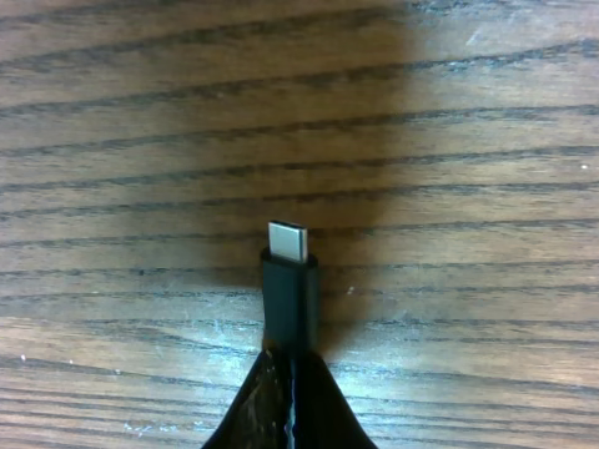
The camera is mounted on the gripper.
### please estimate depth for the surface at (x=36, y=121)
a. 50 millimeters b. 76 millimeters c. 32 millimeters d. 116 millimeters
b

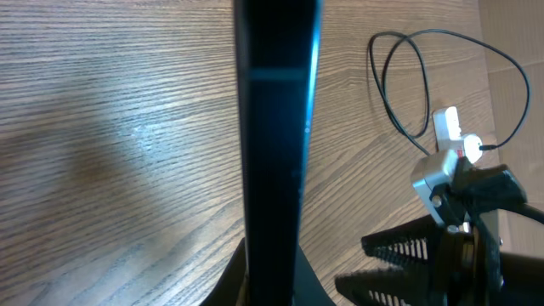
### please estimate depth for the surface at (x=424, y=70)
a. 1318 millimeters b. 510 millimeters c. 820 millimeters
b

